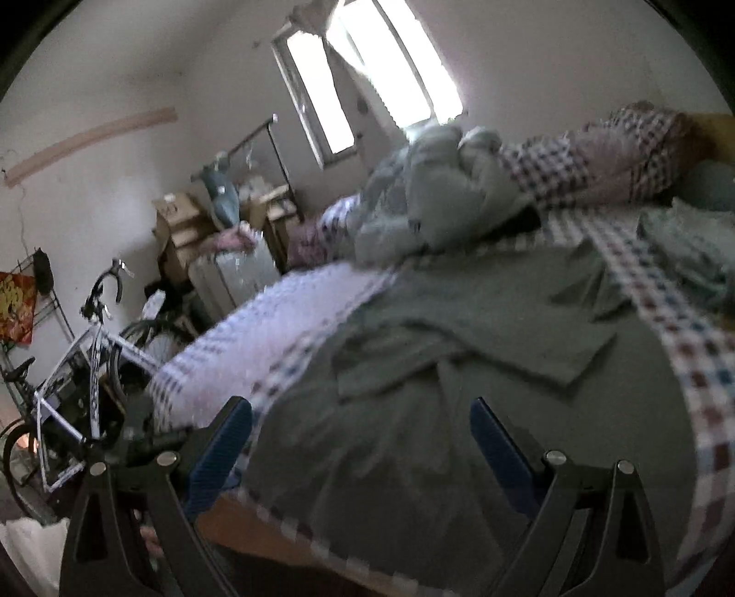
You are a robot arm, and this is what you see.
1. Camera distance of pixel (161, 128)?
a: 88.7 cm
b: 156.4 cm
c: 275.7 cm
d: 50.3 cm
b: 156.4 cm
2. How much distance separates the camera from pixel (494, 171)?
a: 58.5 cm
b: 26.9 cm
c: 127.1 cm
a: 58.5 cm
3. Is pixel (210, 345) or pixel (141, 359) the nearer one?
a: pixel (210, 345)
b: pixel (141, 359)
a: pixel (210, 345)
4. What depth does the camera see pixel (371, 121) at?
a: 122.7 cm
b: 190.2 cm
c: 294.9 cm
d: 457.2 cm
a: 122.7 cm
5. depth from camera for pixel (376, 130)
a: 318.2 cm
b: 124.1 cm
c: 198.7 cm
b: 124.1 cm
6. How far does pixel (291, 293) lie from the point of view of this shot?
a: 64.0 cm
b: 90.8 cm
b: 90.8 cm
